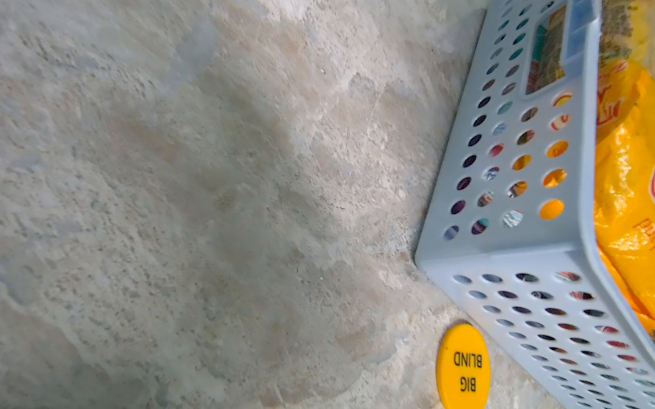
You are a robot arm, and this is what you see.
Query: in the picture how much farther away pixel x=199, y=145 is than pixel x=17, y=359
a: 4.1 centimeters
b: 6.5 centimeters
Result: a
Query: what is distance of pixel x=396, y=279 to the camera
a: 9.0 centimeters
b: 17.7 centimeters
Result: b
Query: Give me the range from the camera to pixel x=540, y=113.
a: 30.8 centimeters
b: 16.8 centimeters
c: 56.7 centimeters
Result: b
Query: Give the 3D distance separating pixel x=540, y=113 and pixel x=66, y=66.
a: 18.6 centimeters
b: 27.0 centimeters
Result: a
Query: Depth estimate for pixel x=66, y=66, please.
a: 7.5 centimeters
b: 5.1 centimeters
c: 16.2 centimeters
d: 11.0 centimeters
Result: d
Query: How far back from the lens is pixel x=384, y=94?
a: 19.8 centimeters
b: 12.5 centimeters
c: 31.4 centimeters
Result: a
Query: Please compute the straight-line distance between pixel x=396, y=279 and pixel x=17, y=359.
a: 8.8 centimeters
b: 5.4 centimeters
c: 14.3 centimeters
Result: c
